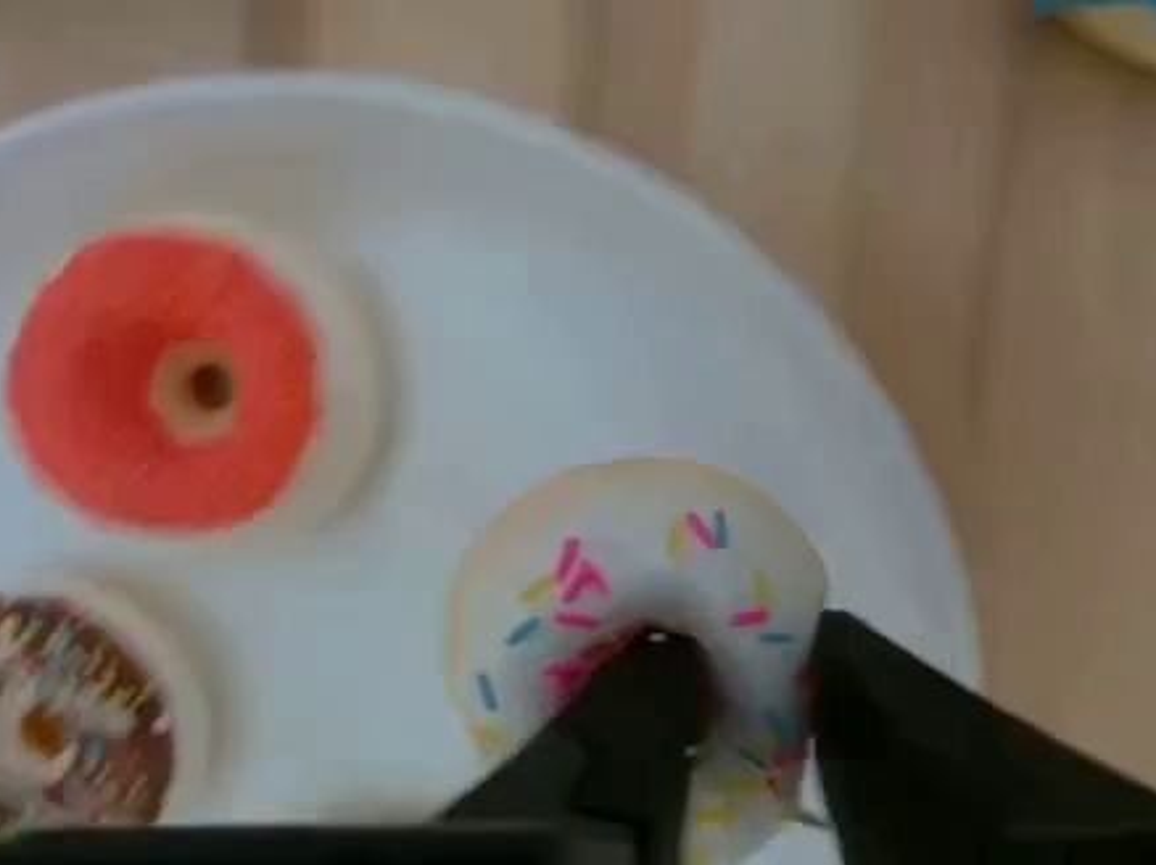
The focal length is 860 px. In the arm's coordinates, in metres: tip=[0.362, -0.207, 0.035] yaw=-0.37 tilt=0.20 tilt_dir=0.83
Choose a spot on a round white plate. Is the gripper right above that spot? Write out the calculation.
Round white plate: at (919, 570)
Spot straight below the gripper: (740, 632)
Gap right in the picture ≈ 0.034 m
Gap up in the picture ≈ -0.001 m
Picture right, in the arm's axes = (cos(yaw), sin(yaw)) = (cos(-0.37), sin(-0.37)) = (0.932, -0.362)
Picture up, in the arm's axes = (-sin(yaw), cos(yaw)) = (0.362, 0.932)
Move = gap right × picture right + gap up × picture up = 0.034 × (0.932, -0.362) + (-0.001) × (0.362, 0.932) = (0.031, -0.013) m
New position = tip + move = (0.362, -0.207) + (0.031, -0.013) = (0.393, -0.220) m
Distance to move = √(0.031² + (-0.013)²) = 0.034 m
Lined up (within 0.02 m)? 0.034 ≥ 0.02, so no
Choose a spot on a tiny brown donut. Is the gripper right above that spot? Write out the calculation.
Tiny brown donut: at (27, 713)
Spot straight below the gripper: (740, 632)
Gap right in the picture ≈ -0.104 m
Gap up in the picture ≈ -0.018 m
Picture right, in the arm's axes = (cos(yaw), sin(yaw)) = (cos(-0.37), sin(-0.37)) = (0.932, -0.362)
Picture up, in the arm's axes = (-sin(yaw), cos(yaw)) = (0.362, 0.932)
Move = gap right × picture right + gap up × picture up = -0.104 × (0.932, -0.362) + (-0.018) × (0.362, 0.932) = (-0.103, 0.021) m
New position = tip + move = (0.362, -0.207) + (-0.103, 0.021) = (0.259, -0.186) m
Distance to move = √((-0.103)² + 0.021²) = 0.105 m
Lined up (within 0.02 m)? 0.105 ≥ 0.02, so no
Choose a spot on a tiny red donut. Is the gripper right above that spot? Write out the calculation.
Tiny red donut: at (167, 383)
Spot straight below the gripper: (740, 632)
Gap right in the picture ≈ -0.079 m
Gap up in the picture ≈ 0.030 m
Picture right, in the arm's axes = (cos(yaw), sin(yaw)) = (cos(-0.37), sin(-0.37)) = (0.932, -0.362)
Picture up, in the arm's axes = (-sin(yaw), cos(yaw)) = (0.362, 0.932)
Move = gap right × picture right + gap up × picture up = -0.079 × (0.932, -0.362) + 0.030 × (0.362, 0.932) = (-0.063, 0.057) m
New position = tip + move = (0.362, -0.207) + (-0.063, 0.057) = (0.299, -0.150) m
Distance to move = √((-0.063)² + 0.057²) = 0.085 m
Lined up (within 0.02 m)? 0.085 ≥ 0.02, so no
